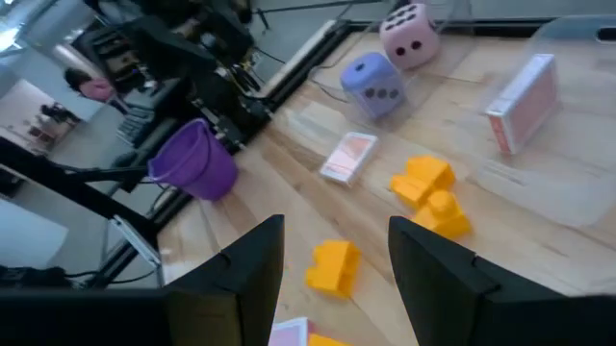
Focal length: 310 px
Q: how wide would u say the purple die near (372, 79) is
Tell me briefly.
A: Somewhere near 8.5 cm.
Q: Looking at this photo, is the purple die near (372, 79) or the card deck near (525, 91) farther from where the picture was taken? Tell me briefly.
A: Probably the purple die.
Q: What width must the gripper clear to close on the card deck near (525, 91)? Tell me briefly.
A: Probably around 9.3 cm.
